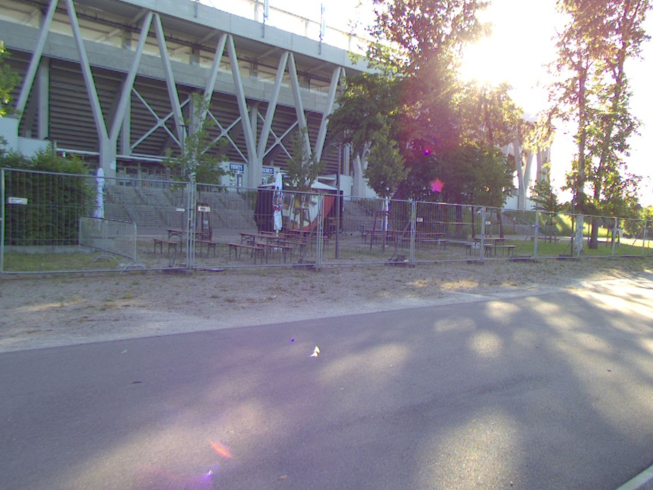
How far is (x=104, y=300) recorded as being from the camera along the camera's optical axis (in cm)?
805

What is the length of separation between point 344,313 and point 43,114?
187ft

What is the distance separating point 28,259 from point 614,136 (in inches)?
1301

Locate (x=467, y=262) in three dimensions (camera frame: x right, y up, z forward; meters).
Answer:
(4.74, -0.57, 17.51)

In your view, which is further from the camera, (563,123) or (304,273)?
(563,123)

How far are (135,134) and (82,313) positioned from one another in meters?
67.7

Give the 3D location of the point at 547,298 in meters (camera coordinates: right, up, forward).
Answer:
(4.39, -1.03, 10.27)

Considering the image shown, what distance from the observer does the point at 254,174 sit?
60.8m

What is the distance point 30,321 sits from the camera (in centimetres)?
654

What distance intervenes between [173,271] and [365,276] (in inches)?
171

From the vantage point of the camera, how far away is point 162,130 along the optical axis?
70773 mm

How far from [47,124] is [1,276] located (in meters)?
51.6

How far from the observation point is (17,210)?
15.6 m

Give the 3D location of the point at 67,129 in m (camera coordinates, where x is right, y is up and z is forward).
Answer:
(-31.02, 13.37, 65.79)

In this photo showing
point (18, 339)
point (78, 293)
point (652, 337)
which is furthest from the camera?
point (78, 293)

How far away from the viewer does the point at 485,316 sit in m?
7.97

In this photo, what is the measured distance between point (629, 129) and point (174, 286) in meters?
29.0

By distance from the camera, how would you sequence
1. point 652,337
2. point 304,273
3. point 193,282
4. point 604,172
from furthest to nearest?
point 604,172
point 304,273
point 193,282
point 652,337

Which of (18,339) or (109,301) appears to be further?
(109,301)

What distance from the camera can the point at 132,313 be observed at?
7.22 m

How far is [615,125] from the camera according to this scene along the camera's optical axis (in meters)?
32.4

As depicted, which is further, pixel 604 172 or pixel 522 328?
pixel 604 172

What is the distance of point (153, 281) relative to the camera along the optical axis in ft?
34.3
